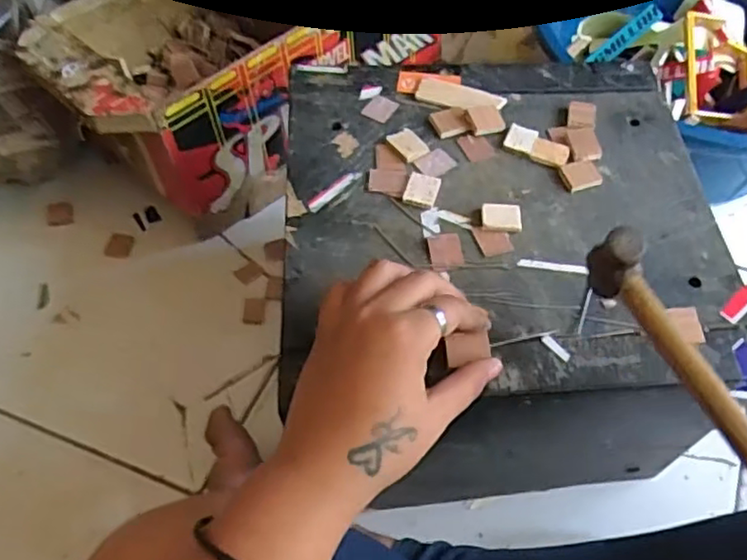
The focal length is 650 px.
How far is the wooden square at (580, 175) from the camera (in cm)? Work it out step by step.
Opposite edges: (561, 181), (598, 170)
Physical span ≈ 2.6 cm
Span in pixels = sqrt((598 - 561)^2 + (181 - 170)^2) = 39 px
Distance from the camera = focal length * physical span / span in pixels = 650 * 2.6 / 39 = 43.3 cm
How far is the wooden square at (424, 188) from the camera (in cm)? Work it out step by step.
Opposite edges: (405, 185), (437, 195)
Physical span ≈ 2.2 cm
Span in pixels = sqrt((437 - 405)^2 + (195 - 185)^2) = 34 px
Distance from the camera = focal length * physical span / span in pixels = 650 * 2.2 / 34 = 42.1 cm
